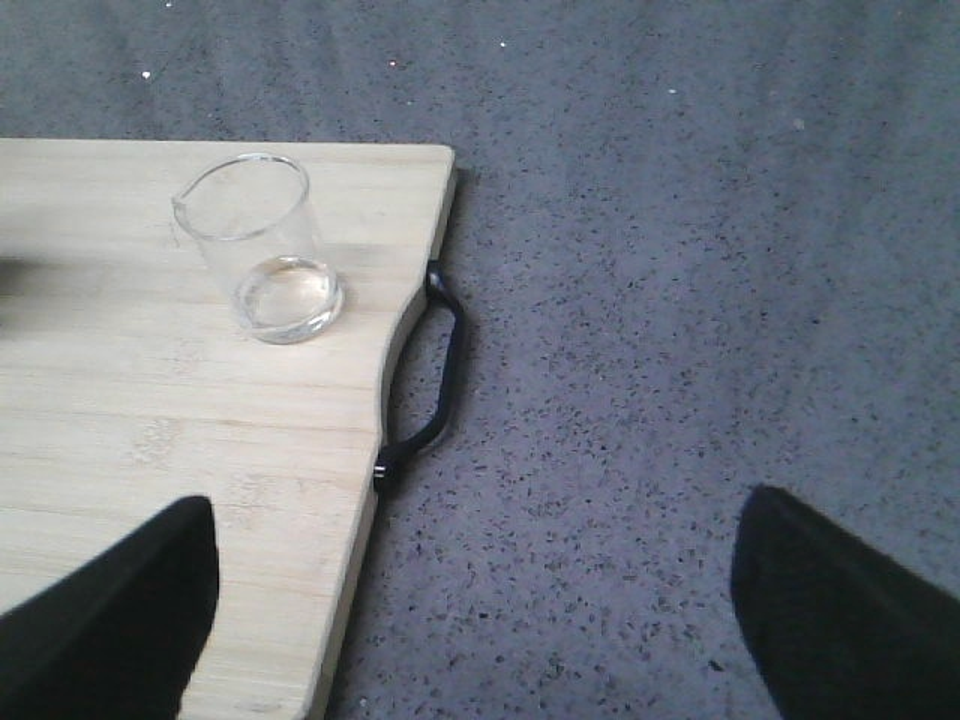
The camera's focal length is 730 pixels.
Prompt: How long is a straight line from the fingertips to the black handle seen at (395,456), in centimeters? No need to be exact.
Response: 15

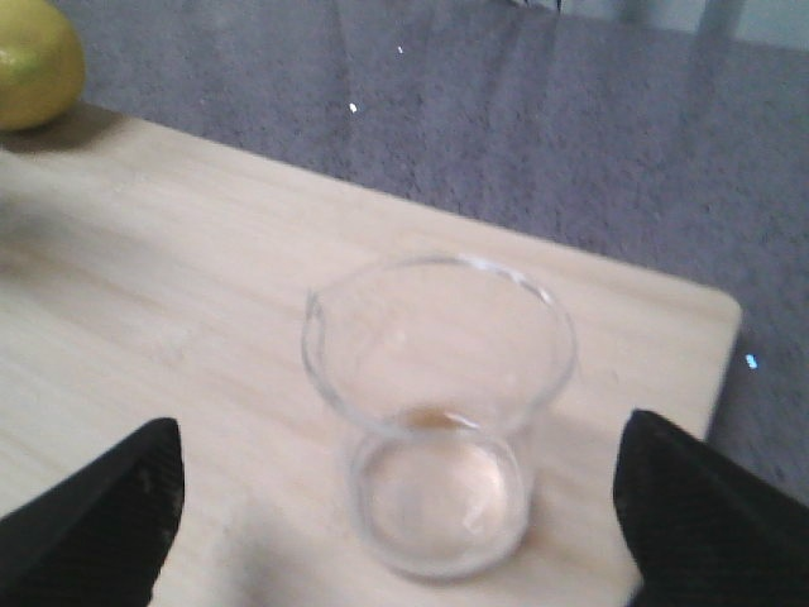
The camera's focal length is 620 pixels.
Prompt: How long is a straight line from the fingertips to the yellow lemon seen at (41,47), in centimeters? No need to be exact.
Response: 26

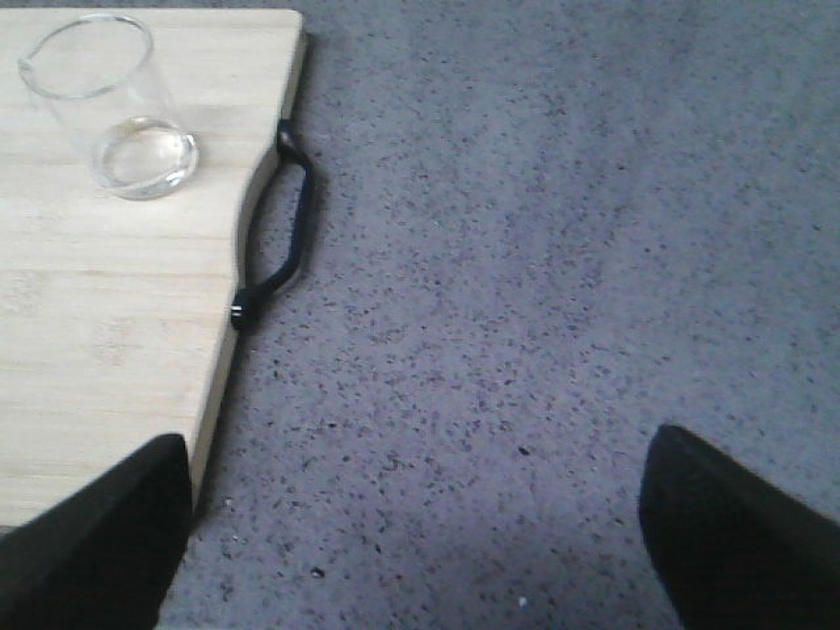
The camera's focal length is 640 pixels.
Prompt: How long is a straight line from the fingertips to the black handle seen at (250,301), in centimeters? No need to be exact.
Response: 16

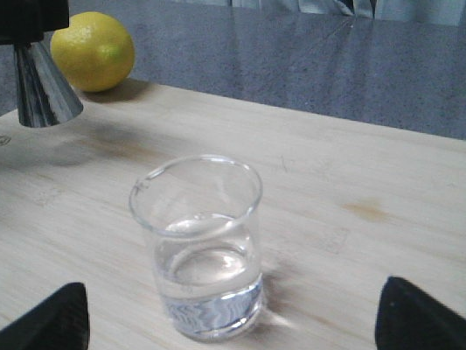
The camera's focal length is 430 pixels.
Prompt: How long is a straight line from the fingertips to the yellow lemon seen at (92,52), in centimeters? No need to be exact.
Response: 29

